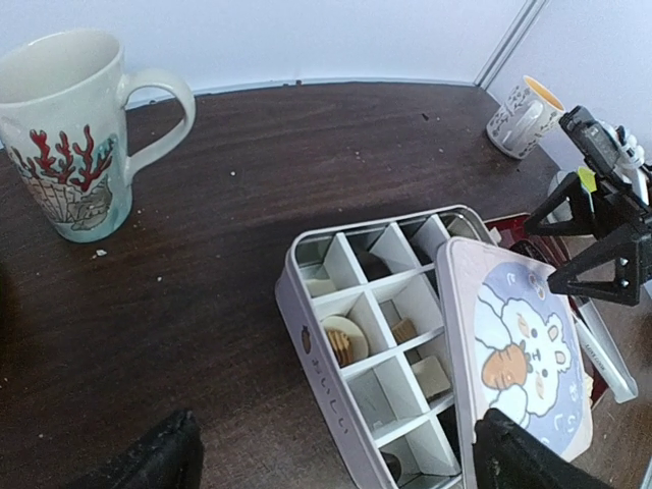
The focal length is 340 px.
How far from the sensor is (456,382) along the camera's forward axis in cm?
18.5

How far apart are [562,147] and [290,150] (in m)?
0.606

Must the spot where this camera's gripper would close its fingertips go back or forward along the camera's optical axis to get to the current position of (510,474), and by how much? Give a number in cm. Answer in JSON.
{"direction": "back", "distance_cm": 2.5}

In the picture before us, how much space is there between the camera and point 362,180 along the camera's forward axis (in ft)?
1.151

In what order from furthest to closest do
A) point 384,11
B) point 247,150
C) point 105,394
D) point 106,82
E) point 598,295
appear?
point 384,11 > point 247,150 > point 598,295 > point 105,394 > point 106,82

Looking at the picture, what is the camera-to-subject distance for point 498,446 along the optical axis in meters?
0.076

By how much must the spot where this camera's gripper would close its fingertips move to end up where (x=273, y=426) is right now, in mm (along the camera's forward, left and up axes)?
(109, 41, -59)

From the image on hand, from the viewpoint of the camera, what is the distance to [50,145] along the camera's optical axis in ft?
0.443

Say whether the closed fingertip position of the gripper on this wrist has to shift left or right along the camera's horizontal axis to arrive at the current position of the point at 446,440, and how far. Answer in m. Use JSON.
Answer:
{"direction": "right", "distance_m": 0.067}

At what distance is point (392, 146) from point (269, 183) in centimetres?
17.5

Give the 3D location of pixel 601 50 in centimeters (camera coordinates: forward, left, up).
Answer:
(44.9, -52.4, 40.1)

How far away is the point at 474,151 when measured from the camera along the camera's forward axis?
47.0 cm

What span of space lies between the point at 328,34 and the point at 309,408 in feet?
1.454

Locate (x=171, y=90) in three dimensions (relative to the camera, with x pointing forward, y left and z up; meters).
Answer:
(0.168, 0.094, 0.095)

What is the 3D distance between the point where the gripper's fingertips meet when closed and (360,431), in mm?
89

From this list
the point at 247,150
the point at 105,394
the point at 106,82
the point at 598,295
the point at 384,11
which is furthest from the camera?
the point at 384,11

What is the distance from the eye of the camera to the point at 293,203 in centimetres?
30.6

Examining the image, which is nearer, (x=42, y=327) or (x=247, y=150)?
(x=42, y=327)

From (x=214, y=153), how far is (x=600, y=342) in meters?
0.452

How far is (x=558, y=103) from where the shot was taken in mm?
440

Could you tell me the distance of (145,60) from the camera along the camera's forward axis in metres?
0.296

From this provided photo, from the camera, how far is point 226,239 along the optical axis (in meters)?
0.265

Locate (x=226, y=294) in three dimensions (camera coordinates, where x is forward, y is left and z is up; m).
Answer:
(0.241, 0.079, -0.030)

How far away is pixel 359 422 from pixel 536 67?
0.775 meters

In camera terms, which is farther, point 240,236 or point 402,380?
point 240,236

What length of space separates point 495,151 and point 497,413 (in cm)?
50.8

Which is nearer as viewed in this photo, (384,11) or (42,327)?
(42,327)
